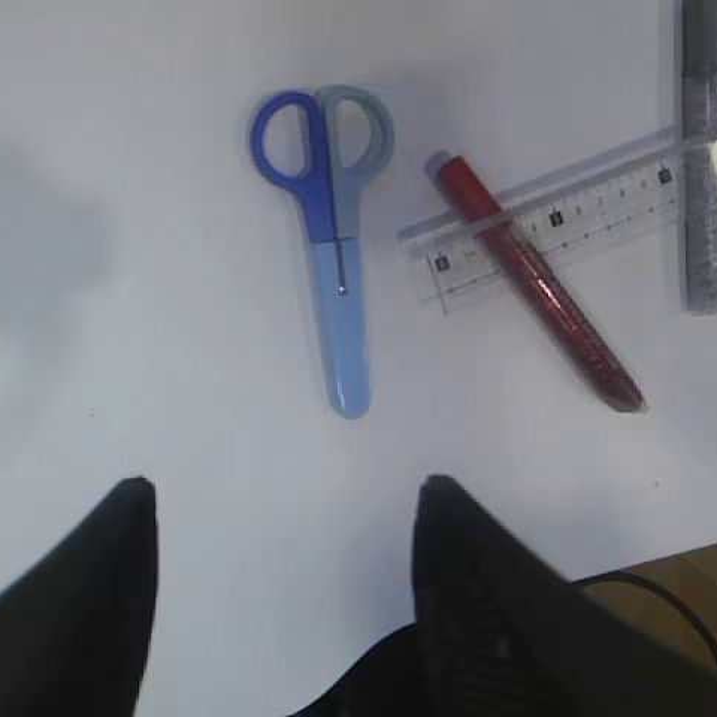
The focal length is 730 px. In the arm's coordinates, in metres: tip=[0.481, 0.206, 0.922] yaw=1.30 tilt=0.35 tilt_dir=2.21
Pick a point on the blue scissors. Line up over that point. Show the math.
Blue scissors: at (333, 247)
Spot straight below the gripper: (190, 381)
Offset right in the picture ≈ 0.053 m
Offset up in the picture ≈ 0.050 m
Picture right, in the arm's axes = (cos(yaw), sin(yaw)) = (cos(1.30), sin(1.30)) = (0.267, 0.964)
Picture up, in the arm's axes = (-sin(yaw), cos(yaw)) = (-0.964, 0.267)
Move = offset right · picture right + offset up · picture up = 0.053 · (0.267, 0.964) + 0.050 · (-0.964, 0.267) = (-0.034, 0.064) m
New position = tip + move = (0.481, 0.206) + (-0.034, 0.064) = (0.447, 0.270) m
Distance to move = √((-0.034)² + 0.064²) = 0.072 m
Lined up before moving (within 0.02 m)? 0.072 ≥ 0.02, so no
